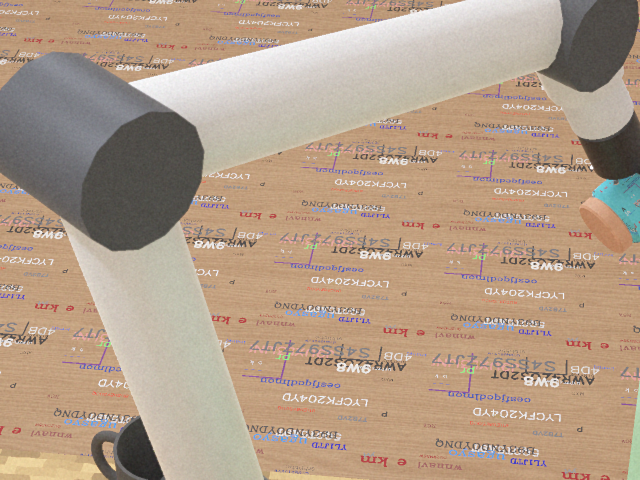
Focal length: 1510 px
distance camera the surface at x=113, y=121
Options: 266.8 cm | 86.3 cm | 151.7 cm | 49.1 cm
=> 86.3 cm
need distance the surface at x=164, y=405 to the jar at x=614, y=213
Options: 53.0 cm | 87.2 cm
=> 53.0 cm
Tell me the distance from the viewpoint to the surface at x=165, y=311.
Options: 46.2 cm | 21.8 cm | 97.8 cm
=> 97.8 cm
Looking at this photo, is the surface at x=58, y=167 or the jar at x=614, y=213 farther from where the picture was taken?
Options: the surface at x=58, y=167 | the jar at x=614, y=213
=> the jar at x=614, y=213
